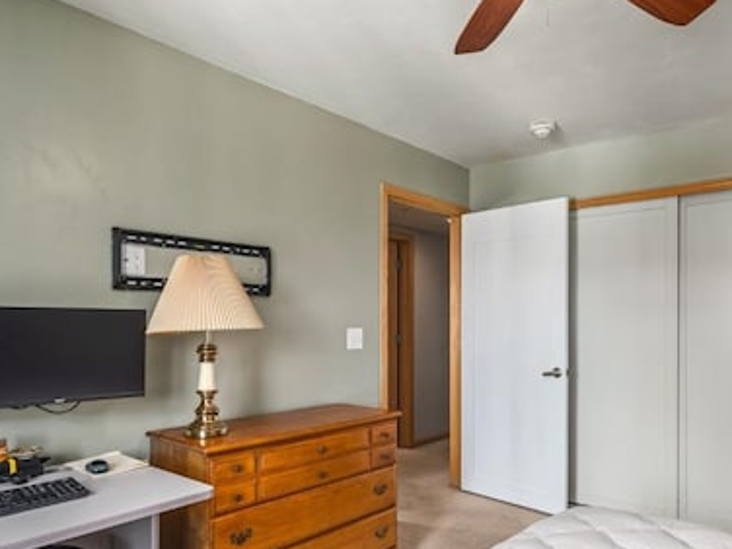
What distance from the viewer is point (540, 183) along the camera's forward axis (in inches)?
150

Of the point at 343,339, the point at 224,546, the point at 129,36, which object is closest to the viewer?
the point at 224,546

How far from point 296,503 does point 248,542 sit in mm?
244

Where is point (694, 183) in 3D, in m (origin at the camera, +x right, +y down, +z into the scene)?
(1.98, -0.54, 3.12)

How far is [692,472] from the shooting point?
3013mm

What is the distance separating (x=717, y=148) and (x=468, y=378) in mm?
2188

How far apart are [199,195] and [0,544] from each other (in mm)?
1577

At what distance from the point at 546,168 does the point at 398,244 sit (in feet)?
6.54

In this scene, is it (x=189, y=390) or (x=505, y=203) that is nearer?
(x=189, y=390)

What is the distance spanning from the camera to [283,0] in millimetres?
2150

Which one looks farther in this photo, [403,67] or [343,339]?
[343,339]

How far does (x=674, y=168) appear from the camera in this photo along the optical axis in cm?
321

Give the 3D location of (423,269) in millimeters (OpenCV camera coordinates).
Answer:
(618, -36, 5579)

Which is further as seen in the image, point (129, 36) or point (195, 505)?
point (129, 36)

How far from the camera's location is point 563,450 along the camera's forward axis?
3.32 m

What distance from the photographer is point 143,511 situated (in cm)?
163

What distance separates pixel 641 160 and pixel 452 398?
210cm

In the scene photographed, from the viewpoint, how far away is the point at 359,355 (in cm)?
323

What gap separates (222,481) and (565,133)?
2795mm

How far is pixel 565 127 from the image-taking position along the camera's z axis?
328cm

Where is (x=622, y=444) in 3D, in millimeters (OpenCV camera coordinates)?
(1670, 1109, 3290)

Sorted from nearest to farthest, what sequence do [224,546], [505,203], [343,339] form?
[224,546] → [343,339] → [505,203]

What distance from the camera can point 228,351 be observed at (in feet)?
8.55
